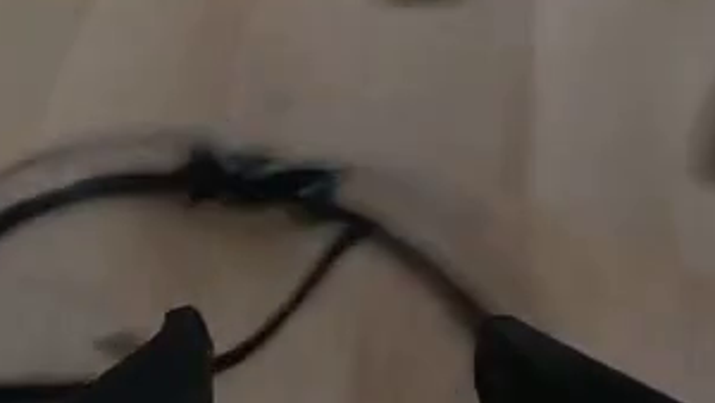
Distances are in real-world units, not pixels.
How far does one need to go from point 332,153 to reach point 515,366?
0.115 meters

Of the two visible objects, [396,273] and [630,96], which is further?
[630,96]

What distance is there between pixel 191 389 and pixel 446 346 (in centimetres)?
10.8

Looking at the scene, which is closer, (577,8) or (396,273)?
(396,273)

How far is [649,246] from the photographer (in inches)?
8.58

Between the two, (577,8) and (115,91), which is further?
(577,8)

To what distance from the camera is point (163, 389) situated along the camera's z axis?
0.077 meters

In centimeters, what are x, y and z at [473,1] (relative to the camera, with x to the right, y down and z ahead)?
(3.4, -6.1, 24.2)

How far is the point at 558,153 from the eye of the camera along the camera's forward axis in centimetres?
22.3

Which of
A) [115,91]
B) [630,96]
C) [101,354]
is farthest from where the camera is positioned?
[630,96]

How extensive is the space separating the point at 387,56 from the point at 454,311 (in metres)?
0.076

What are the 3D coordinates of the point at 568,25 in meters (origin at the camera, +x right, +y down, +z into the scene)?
(0.064, -0.055, 0.249)

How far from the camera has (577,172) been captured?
0.222 metres

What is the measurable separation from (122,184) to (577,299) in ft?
0.385

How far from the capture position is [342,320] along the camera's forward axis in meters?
0.180

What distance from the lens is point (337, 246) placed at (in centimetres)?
18.8

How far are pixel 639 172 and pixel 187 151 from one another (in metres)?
0.129

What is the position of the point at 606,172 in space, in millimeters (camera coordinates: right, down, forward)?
(69, -8, 225)

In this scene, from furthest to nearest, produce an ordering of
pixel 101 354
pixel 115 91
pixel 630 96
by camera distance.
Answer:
pixel 630 96 → pixel 115 91 → pixel 101 354

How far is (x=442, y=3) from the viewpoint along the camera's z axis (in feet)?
0.779

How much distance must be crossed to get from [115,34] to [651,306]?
15.6cm

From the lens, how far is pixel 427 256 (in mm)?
195

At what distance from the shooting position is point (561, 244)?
0.209m
